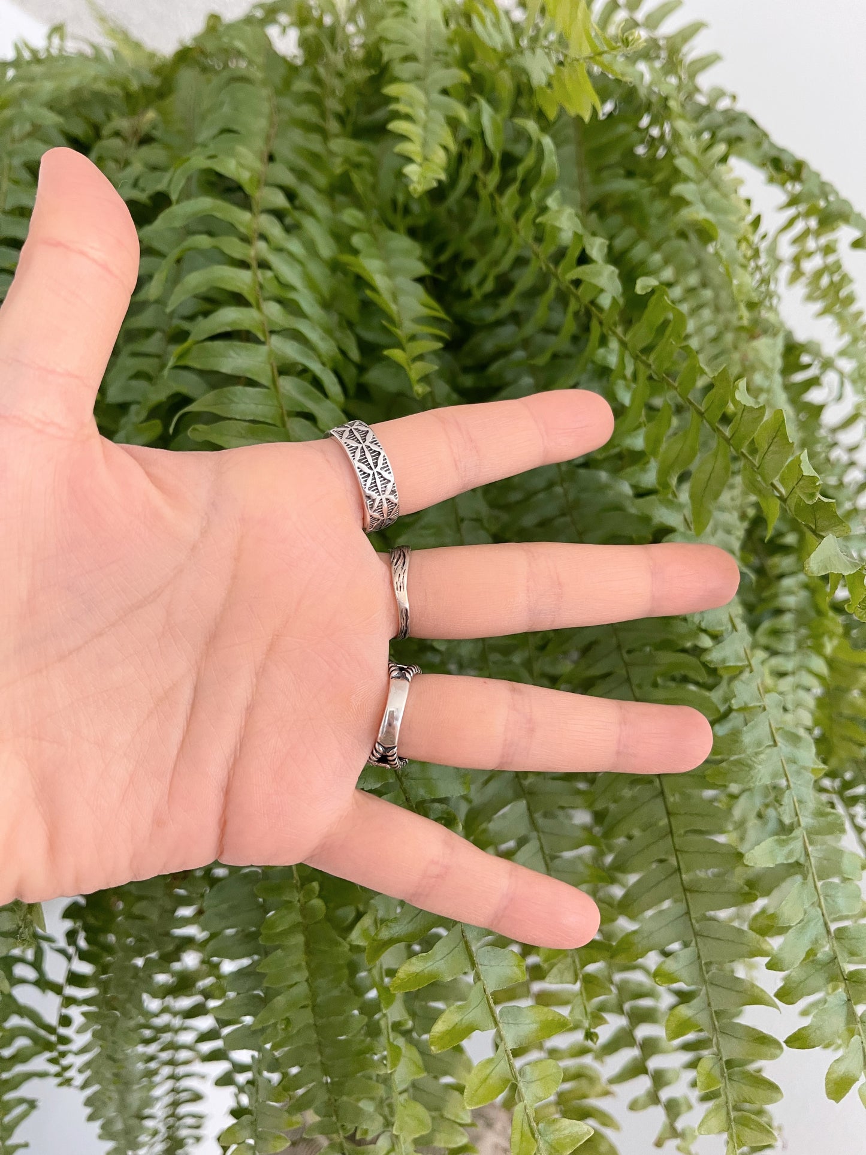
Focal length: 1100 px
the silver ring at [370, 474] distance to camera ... 0.212 m
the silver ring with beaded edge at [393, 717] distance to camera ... 0.212 m
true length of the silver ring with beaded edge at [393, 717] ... 0.020 m
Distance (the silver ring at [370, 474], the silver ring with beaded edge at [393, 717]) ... 0.047 m
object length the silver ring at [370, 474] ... 0.021 m
